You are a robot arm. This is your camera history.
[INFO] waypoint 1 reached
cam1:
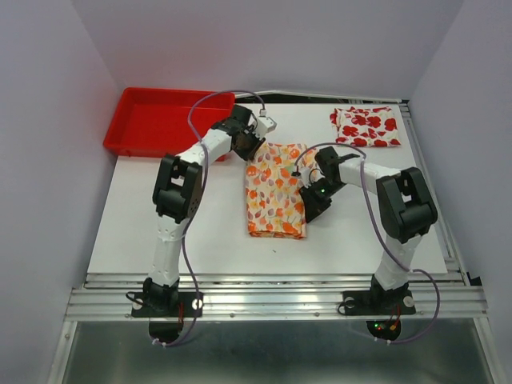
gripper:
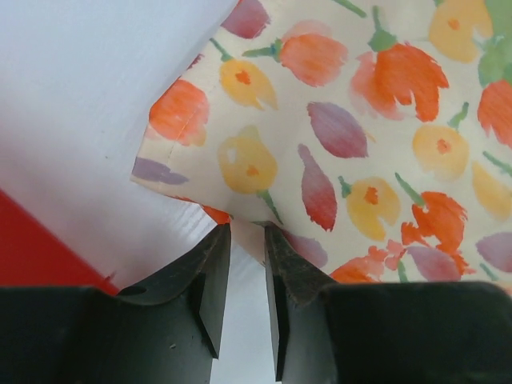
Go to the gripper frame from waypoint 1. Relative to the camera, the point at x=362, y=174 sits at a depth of 14.4 centimeters.
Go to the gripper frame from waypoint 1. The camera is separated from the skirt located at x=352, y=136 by 14.1 centimeters.
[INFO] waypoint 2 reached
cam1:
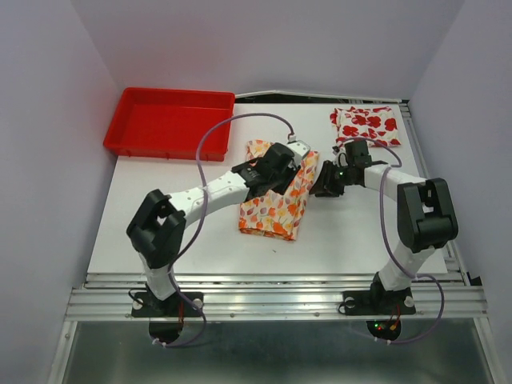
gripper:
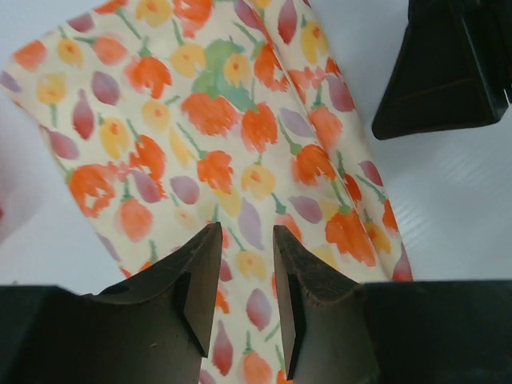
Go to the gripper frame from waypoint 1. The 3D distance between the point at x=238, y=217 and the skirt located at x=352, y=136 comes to 6.5 centimeters.
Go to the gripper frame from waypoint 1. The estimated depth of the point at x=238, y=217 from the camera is 15.1 centimeters.
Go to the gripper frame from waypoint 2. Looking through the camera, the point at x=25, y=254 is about 28.9 centimeters away.
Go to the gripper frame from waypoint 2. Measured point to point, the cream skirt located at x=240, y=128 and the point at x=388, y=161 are 12.6 centimeters apart.
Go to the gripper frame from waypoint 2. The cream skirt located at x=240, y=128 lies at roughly 25.9 centimeters from the camera.
